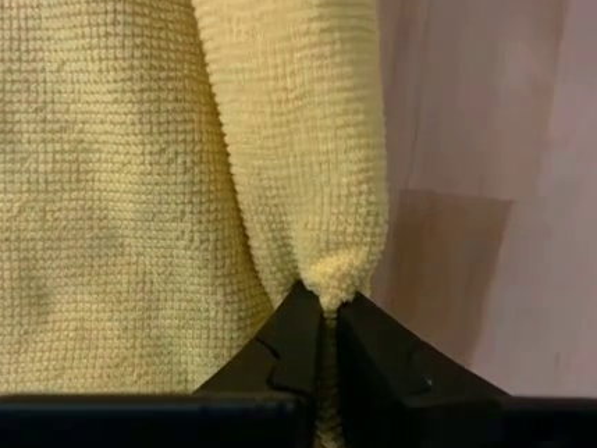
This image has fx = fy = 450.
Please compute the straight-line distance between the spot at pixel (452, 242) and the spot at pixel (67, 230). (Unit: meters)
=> 0.090 m.
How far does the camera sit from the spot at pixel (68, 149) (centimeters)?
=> 9.2 cm.
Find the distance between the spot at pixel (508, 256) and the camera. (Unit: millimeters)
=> 117 mm.
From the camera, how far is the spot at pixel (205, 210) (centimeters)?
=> 9.6 cm.
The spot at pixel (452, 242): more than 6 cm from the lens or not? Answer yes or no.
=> Yes.
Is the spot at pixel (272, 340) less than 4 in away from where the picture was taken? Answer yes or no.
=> Yes.
